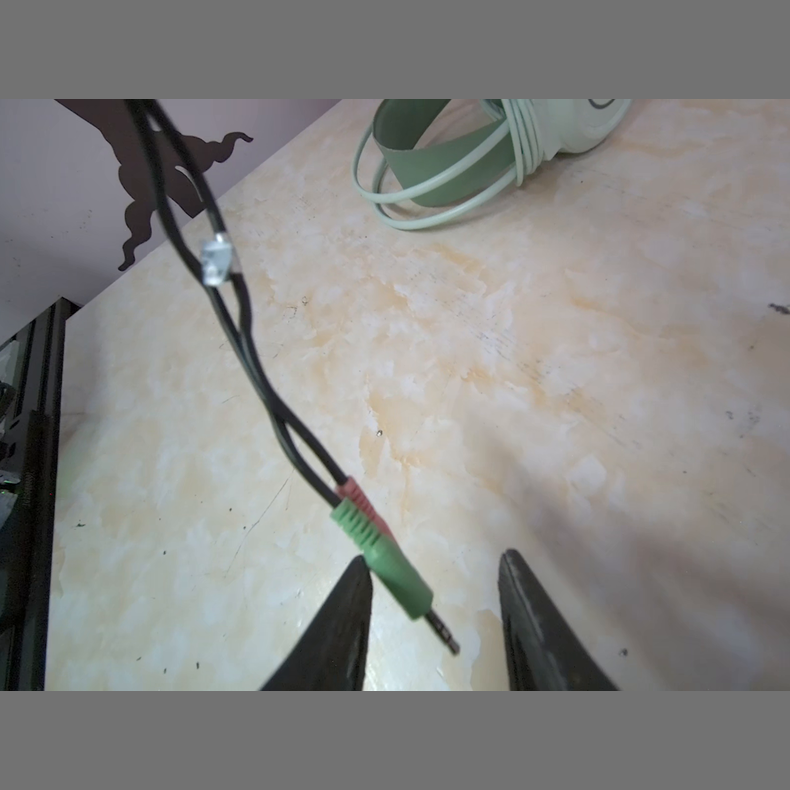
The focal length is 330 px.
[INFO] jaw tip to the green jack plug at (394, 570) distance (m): 0.010
